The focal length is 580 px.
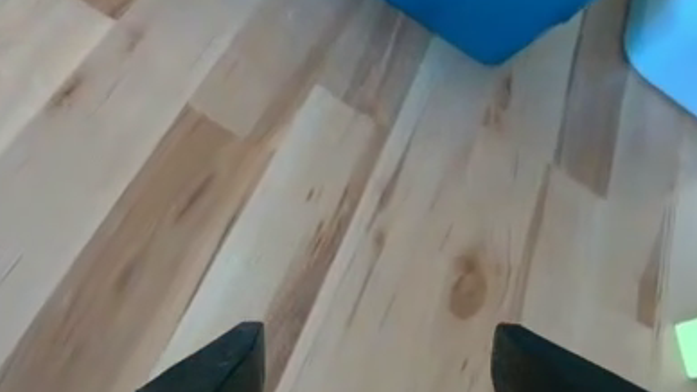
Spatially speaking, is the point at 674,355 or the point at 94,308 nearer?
the point at 94,308

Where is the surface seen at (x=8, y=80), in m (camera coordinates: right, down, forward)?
(-0.133, -0.045, 0.227)

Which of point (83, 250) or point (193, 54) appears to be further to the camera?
point (193, 54)

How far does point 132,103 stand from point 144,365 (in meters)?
0.110

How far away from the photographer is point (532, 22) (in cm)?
31.0

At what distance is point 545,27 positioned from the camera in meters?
0.311

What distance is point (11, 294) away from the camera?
193 mm

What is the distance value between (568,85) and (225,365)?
339 millimetres

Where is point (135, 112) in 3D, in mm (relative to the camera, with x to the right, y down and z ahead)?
(-88, -34, 243)

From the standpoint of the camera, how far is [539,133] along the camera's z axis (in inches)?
13.36

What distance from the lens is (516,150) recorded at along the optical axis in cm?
32.6

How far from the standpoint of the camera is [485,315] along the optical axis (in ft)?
0.883

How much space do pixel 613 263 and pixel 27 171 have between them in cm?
28.8

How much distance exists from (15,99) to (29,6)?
4.6 centimetres

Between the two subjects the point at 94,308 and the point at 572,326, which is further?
the point at 572,326

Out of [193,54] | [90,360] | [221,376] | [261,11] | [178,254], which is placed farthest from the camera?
[261,11]

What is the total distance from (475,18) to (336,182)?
0.126m

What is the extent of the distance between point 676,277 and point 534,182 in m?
0.104

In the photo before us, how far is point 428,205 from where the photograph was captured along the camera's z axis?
0.284 meters

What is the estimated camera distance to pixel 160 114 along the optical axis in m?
0.247

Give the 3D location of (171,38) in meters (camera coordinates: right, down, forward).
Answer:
(-0.080, -0.070, 0.267)

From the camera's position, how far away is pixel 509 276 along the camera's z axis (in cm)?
28.5

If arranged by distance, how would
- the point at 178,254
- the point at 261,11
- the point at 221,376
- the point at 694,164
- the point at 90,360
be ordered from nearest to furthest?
the point at 221,376, the point at 90,360, the point at 178,254, the point at 261,11, the point at 694,164
